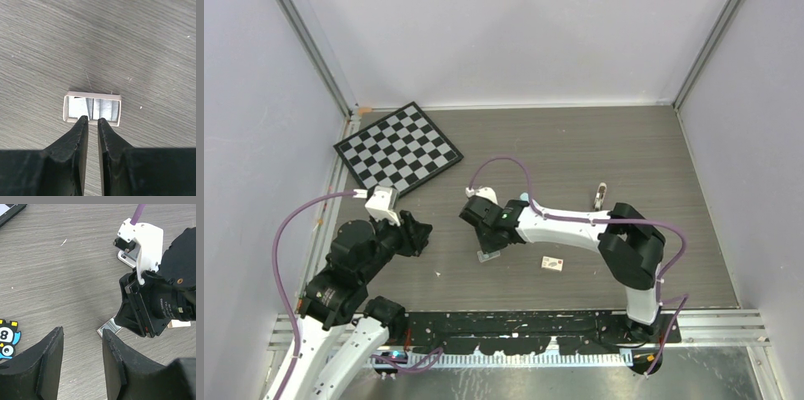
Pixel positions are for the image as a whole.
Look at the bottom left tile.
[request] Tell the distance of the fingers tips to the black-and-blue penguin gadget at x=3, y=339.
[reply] 219 millimeters in a straight line.
